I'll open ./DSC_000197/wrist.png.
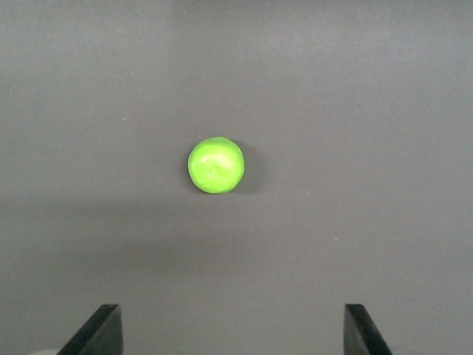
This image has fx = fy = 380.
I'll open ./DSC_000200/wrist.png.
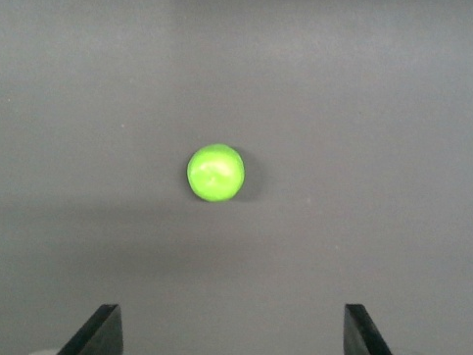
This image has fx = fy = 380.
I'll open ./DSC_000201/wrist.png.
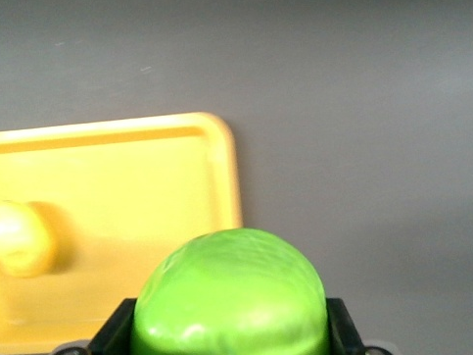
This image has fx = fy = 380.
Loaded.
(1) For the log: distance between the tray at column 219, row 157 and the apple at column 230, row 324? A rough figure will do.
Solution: About 295 millimetres
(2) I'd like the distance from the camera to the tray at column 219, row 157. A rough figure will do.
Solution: About 412 millimetres
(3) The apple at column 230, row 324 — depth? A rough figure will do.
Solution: About 126 millimetres
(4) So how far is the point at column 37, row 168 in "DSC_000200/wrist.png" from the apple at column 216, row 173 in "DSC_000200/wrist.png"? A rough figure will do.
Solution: About 283 millimetres
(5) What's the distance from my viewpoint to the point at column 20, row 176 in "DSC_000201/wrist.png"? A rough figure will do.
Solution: About 462 millimetres
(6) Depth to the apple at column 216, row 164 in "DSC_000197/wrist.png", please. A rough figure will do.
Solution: About 498 millimetres
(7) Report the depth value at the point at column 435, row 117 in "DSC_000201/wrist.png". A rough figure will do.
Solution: About 417 millimetres
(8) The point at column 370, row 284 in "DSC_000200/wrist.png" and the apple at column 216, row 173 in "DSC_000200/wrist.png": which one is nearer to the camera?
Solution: The apple at column 216, row 173 in "DSC_000200/wrist.png"
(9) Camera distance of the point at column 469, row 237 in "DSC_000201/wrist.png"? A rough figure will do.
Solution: About 426 millimetres
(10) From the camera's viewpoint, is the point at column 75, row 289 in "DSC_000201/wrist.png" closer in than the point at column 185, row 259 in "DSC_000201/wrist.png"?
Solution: Nope
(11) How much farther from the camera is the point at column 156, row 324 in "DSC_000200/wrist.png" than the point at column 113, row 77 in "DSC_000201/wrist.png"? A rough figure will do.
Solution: 174 millimetres
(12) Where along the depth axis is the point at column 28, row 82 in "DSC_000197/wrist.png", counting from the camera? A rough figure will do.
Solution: About 555 millimetres
